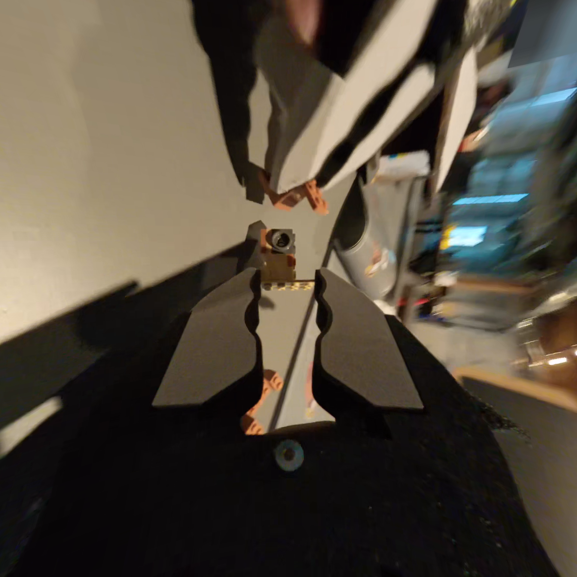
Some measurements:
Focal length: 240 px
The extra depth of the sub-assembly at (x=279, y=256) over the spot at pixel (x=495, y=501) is 9.6 cm.
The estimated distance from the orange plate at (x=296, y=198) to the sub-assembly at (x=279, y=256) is 3.5 cm.
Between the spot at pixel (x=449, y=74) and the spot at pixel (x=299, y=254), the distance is 14.0 cm.
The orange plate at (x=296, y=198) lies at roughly 14.0 cm from the camera.
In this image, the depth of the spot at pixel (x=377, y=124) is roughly 12.6 cm.
